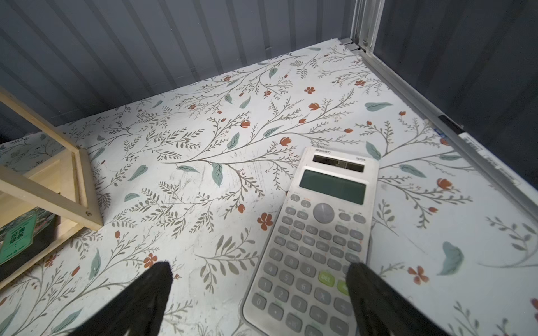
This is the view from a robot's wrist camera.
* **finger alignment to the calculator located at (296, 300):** right 26 mm, down 63 mm
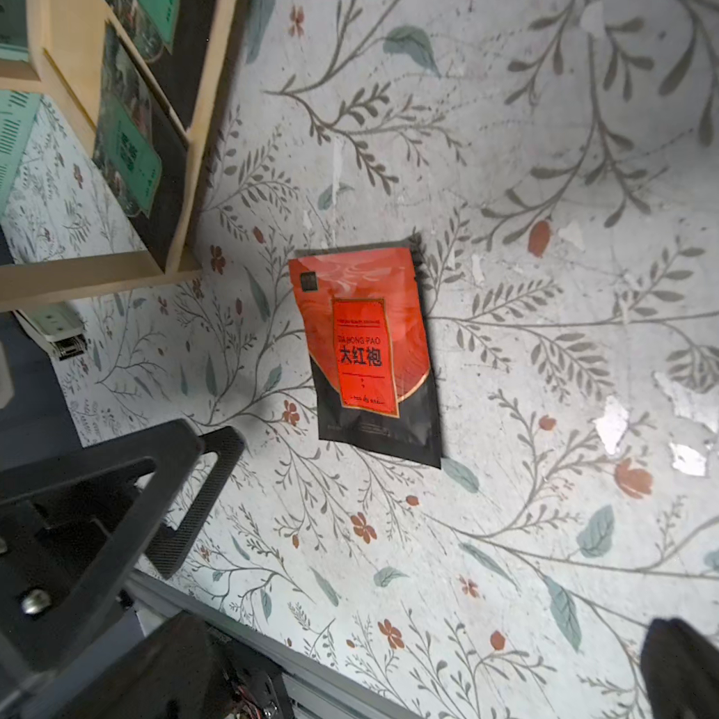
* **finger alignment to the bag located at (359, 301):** left 32 mm, up 23 mm
